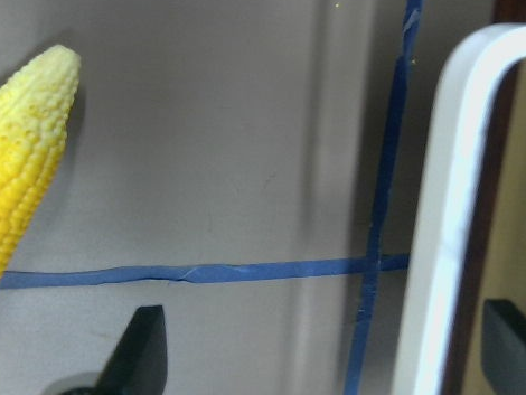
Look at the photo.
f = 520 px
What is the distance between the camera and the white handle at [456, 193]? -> The camera is 13.4 centimeters from the white handle at [456, 193].
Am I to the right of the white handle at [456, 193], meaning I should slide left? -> No
